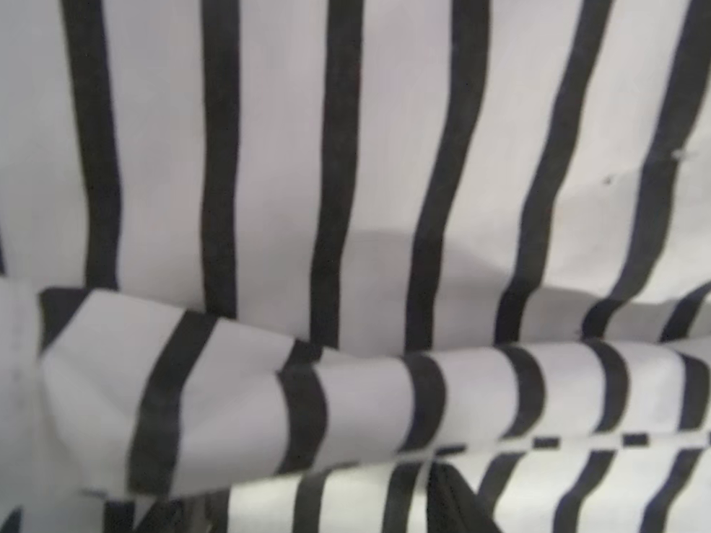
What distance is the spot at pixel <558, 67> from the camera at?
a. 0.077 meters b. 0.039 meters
a. 0.077 meters

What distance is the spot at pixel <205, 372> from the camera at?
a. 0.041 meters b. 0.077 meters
b. 0.077 meters

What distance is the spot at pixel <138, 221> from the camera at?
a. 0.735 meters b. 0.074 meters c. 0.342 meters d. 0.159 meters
b. 0.074 meters

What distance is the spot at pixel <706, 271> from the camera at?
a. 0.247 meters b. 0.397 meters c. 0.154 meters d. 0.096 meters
d. 0.096 meters

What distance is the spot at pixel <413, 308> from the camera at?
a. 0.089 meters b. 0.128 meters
a. 0.089 meters

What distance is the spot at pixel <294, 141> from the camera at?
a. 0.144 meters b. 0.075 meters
b. 0.075 meters

